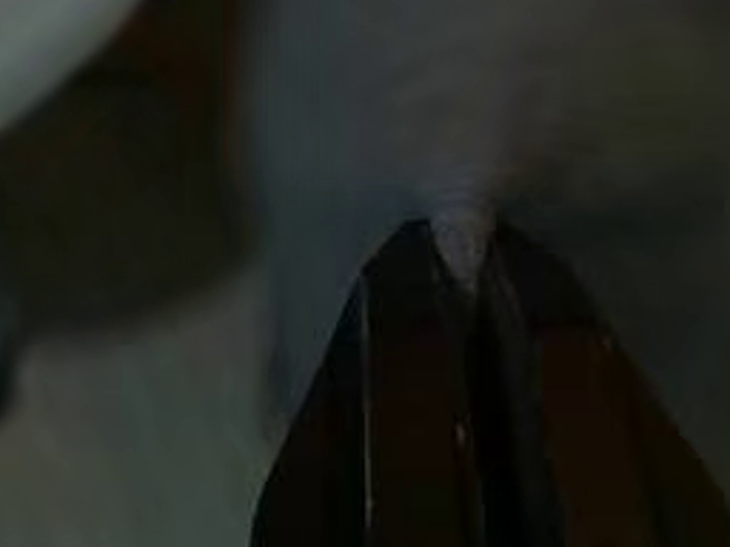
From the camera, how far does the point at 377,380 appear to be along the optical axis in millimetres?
83

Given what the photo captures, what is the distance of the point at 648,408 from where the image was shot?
8.1cm

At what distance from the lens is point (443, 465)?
3.05 inches

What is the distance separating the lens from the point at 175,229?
3.017 ft

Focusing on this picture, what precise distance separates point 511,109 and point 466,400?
0.040 meters

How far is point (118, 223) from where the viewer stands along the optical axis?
0.934 m

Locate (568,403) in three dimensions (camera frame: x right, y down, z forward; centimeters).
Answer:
(1.3, 0.8, 7.8)

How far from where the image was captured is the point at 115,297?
2.993 ft

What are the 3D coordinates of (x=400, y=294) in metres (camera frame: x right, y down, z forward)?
(0.003, 0.001, 0.093)

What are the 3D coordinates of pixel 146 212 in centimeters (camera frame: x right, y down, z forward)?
(-17.5, -5.0, 93.1)

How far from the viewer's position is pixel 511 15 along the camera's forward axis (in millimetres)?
120

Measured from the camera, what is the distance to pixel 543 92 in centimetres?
11.5

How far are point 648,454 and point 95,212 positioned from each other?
2.957ft

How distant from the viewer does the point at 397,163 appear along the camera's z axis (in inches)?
4.57
